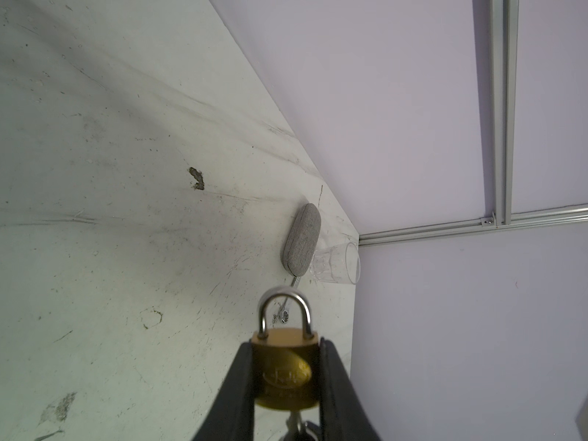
What's the camera's distance to the surface at [248, 103] (centimetres)? Roughly is fine. Number only. 45
Is the surface at [257, 391] less than 17 cm away from where the picture was taken? Yes or no? yes
camera to the surface at [519, 98] distance pls
I need it in centimetres. Roughly is fine. Number only. 45
